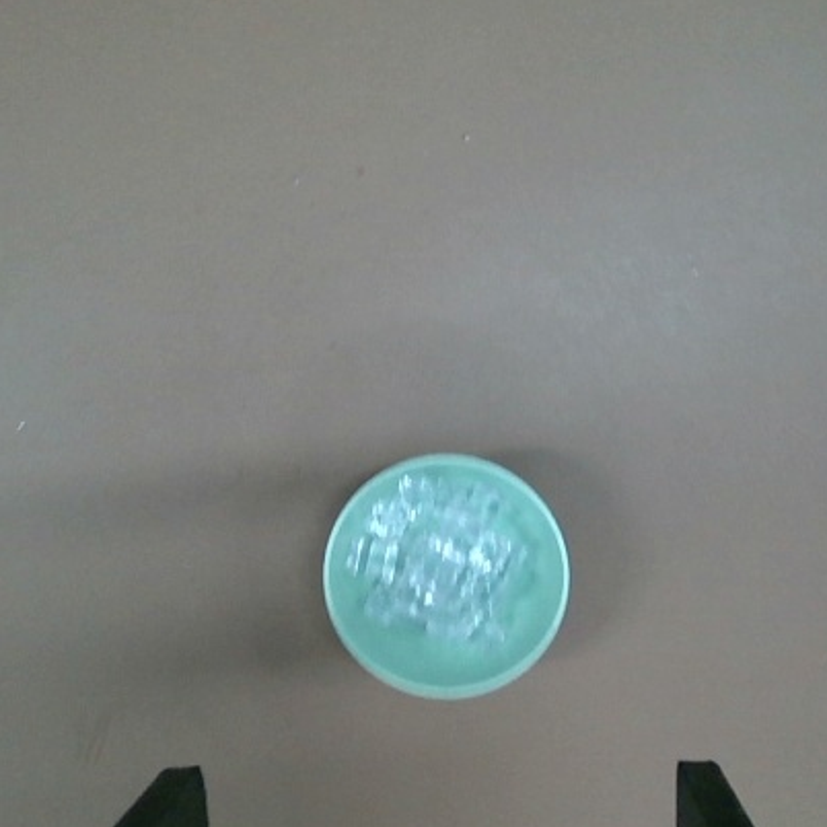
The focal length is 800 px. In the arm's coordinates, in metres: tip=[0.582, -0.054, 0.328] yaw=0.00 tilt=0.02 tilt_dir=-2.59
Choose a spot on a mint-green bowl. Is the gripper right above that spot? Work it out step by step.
Mint-green bowl: pixel (414, 661)
Going straight down, the gripper lands at: (478, 528)
Error right in the image ~ -0.038 m
Error up in the image ~ -0.076 m
Image right, in the arm's axes = (cos(yaw), sin(yaw)) = (cos(0.00), sin(0.00)) = (1.000, 0.000)
Image up, in the arm's axes = (-sin(yaw), cos(yaw)) = (0.000, 1.000)
Move = error right * image right + error up * image up = -0.038 * (1.000, 0.000) + (-0.076) * (0.000, 1.000) = (-0.038, -0.076) m
New position = tip + move = (0.582, -0.054) + (-0.038, -0.076) = (0.544, -0.130) m
Distance to move = sqrt((-0.038)**2 + (-0.076)**2) = 0.085 m
Lined up (within 0.02 m)? 0.085 >= 0.02, so no
